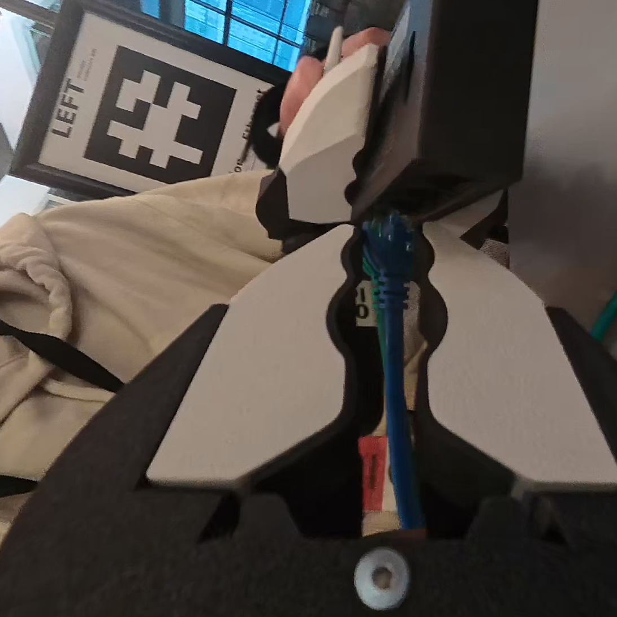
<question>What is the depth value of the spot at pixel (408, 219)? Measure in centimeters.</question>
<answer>13 cm</answer>
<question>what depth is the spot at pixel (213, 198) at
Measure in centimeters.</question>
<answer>48 cm</answer>
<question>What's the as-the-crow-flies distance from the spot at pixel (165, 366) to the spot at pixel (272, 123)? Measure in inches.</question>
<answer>5 in</answer>
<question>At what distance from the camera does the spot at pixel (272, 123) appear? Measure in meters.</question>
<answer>0.17 m</answer>
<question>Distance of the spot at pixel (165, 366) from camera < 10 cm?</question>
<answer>Yes</answer>
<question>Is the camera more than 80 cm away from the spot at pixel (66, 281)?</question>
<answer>No</answer>
